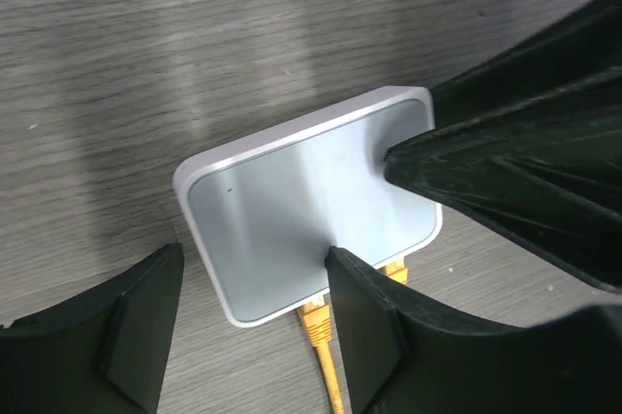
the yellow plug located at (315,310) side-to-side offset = Right by 2.8 cm
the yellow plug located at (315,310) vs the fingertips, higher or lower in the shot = Lower
